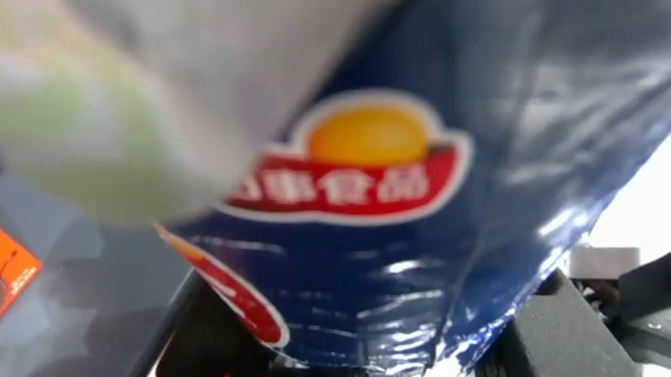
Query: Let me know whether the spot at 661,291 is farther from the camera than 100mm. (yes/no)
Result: Yes
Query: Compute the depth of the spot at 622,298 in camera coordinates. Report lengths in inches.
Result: About 11.5in
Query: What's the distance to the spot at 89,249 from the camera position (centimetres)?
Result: About 21.9cm
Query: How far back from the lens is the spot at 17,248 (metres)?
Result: About 0.189m
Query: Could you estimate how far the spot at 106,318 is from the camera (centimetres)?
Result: About 20.5cm
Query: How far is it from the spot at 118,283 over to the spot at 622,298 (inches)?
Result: About 12.4in
